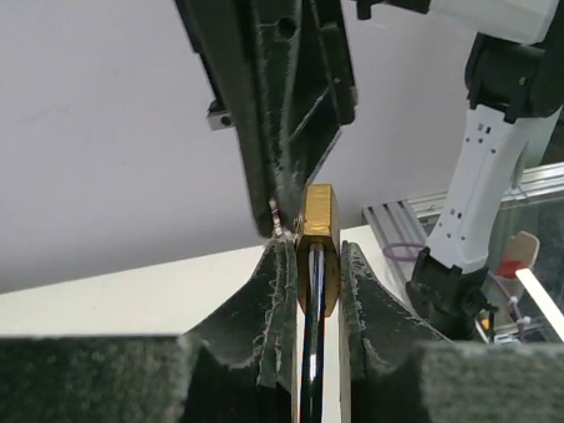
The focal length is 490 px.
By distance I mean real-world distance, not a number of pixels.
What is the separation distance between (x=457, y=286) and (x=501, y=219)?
38.0 cm

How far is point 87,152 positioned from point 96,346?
81.5 centimetres

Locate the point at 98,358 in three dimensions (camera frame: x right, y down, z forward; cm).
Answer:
(-1.2, 1.0, 3.5)

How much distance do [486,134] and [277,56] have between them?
0.365 m

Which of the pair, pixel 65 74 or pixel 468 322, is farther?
pixel 65 74

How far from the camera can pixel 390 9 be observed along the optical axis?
2.330 ft

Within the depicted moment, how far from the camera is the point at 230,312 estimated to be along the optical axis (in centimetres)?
9.1

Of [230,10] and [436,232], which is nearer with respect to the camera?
[230,10]

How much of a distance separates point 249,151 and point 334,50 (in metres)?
0.070

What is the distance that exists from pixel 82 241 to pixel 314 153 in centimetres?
76.3

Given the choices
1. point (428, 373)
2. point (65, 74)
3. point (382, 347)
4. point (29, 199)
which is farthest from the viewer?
point (29, 199)

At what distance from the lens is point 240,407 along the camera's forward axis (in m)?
0.057

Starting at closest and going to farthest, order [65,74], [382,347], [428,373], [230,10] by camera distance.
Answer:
[428,373] < [382,347] < [230,10] < [65,74]

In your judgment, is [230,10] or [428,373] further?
[230,10]

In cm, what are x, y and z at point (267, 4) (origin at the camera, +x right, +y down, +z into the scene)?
(-0.6, -8.2, 19.2)

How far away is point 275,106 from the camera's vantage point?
0.192 metres

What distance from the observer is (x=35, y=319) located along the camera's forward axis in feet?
2.669

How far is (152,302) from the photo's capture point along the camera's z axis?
804 millimetres

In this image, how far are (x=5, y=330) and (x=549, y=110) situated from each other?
0.827 metres

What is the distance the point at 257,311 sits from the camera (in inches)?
3.59

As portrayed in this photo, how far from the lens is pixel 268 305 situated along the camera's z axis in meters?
0.095

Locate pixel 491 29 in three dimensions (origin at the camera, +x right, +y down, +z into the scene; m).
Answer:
(0.169, -0.147, 0.375)

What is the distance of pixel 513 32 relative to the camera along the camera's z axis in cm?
39.0
